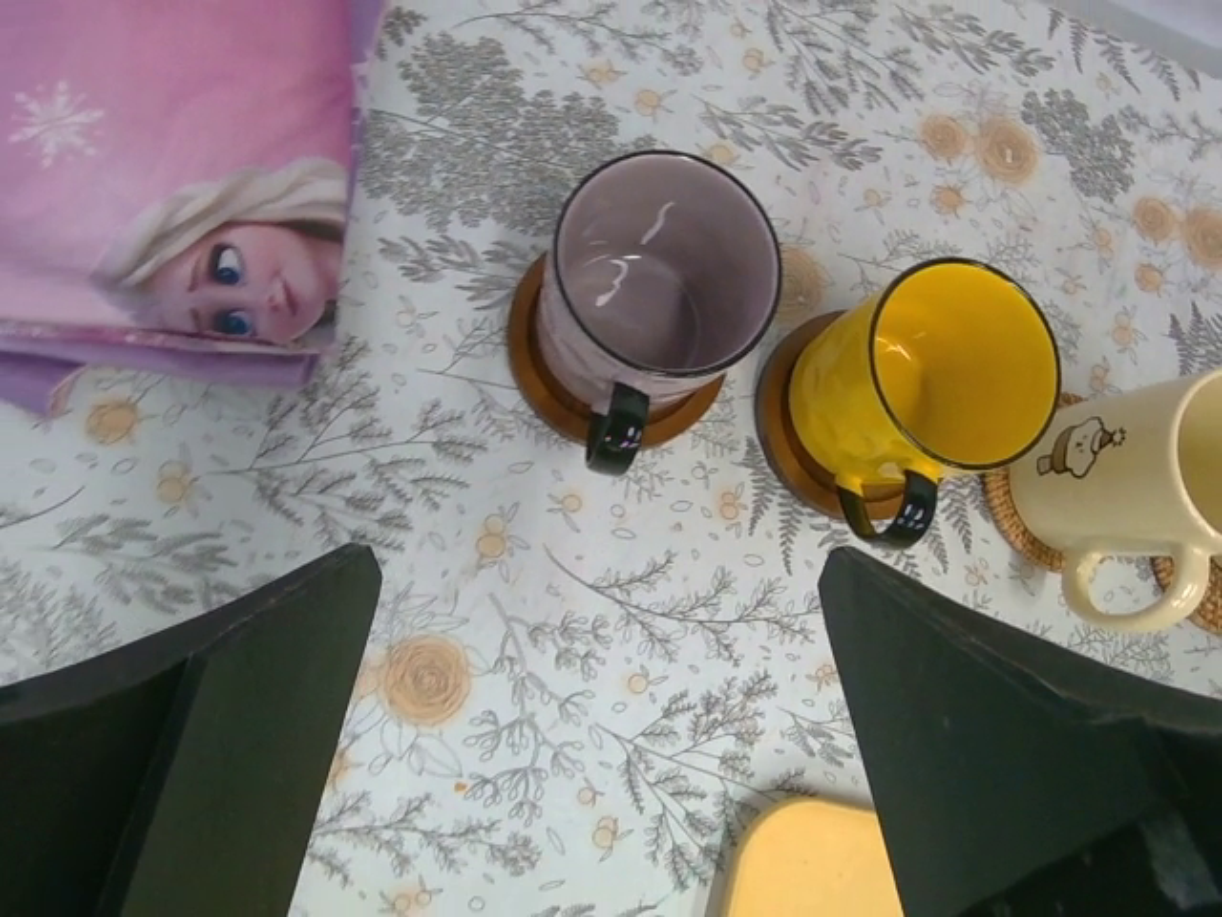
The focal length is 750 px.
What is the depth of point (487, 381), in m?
0.349
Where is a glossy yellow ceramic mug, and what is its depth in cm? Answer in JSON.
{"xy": [930, 381], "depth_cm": 37.4}
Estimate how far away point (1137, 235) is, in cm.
44.2
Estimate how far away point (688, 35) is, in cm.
39.7
